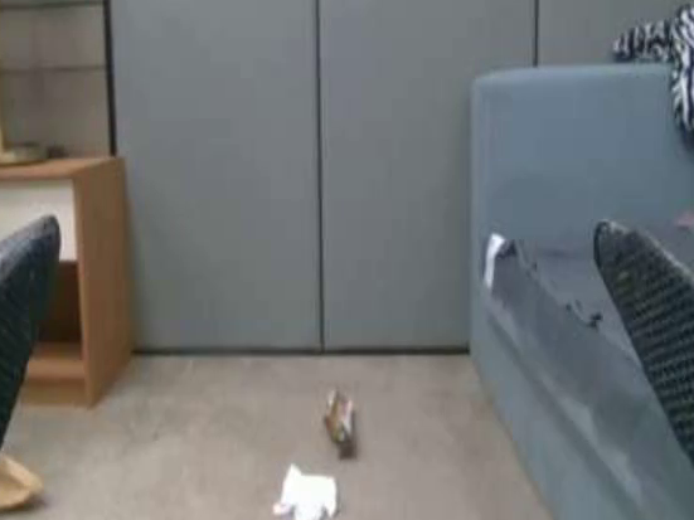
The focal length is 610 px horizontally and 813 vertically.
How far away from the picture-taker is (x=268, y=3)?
1436 millimetres

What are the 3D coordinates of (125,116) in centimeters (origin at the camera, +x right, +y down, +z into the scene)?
(-56.0, -27.0, 147.2)

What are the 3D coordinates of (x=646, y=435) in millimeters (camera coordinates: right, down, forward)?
(314, 138, 705)

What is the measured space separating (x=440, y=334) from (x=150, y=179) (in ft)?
2.566

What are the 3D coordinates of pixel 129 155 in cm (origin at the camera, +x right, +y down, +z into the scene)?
(-55.5, -19.8, 148.9)

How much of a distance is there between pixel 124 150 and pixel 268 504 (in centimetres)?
81.3

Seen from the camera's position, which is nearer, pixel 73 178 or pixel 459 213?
pixel 73 178

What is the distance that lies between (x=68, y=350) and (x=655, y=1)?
1501mm

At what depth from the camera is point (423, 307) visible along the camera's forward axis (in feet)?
5.129

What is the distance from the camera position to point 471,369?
148.4cm

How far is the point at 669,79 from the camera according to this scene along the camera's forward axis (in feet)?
4.443

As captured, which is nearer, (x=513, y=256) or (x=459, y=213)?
(x=513, y=256)

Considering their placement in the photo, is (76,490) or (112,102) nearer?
(76,490)

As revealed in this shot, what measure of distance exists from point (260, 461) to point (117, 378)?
50.4 centimetres

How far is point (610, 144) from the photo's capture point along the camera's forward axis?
1363 mm

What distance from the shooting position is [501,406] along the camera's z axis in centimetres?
125.6

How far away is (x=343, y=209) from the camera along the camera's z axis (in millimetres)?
1522

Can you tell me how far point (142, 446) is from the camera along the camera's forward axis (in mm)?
1193

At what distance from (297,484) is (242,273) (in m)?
0.578

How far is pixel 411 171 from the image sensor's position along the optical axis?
150.9cm

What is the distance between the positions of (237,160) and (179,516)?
706mm
